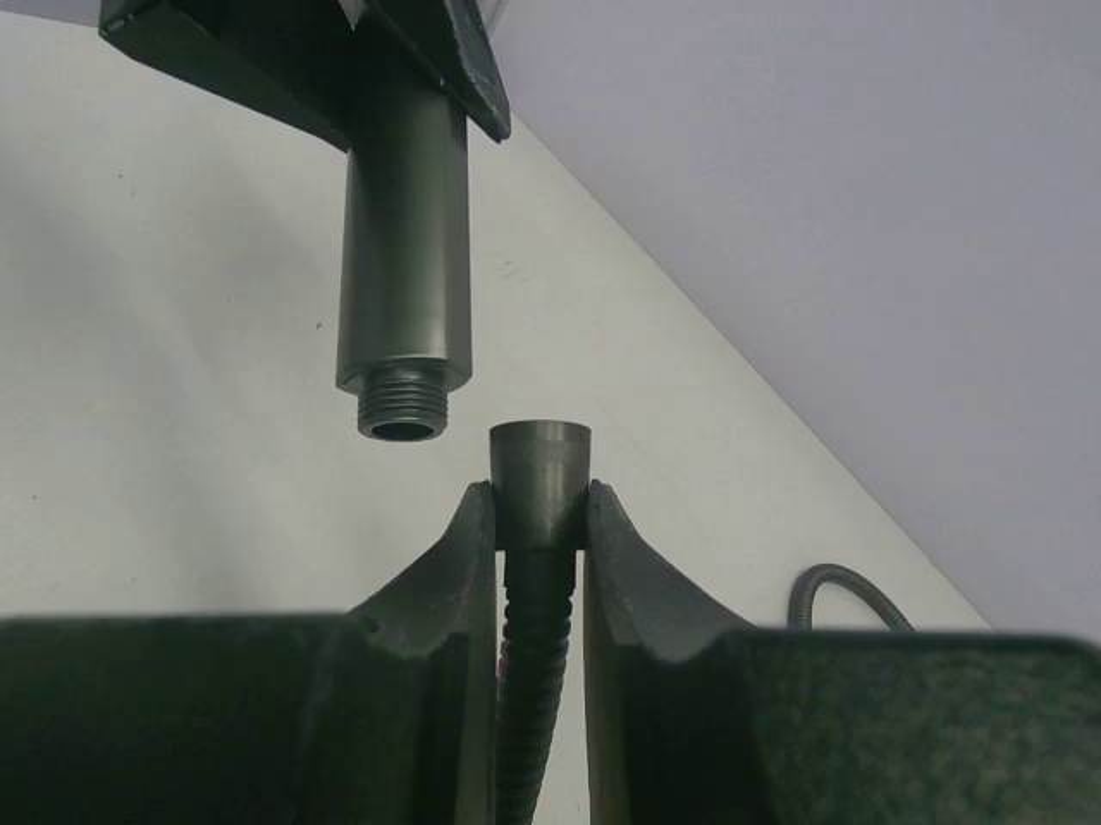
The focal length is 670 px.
Query: How much distance separates the camera from the object at 406,413? Answer in a sentence.
Result: The estimated depth of the object at 406,413 from the camera is 5.8 inches.
Query: What would you say the width of the small end fitting at 539,461 is? Answer in a sentence.
Result: Measured across, the small end fitting at 539,461 comes to 0.8 inches.
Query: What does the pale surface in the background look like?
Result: Plain off-white with small dark marks
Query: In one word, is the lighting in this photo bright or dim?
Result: Dim
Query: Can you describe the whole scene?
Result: Two gripper fingers hold the cylindrical metal end of a dark ribbed hose, pointing it upward. Above and to the left, a metal tube with a threaded end hangs down from a dark bracket. Behind them are a pale surface and a plain greyish-lilac area, with a curved piece of hose showing at the lower right.
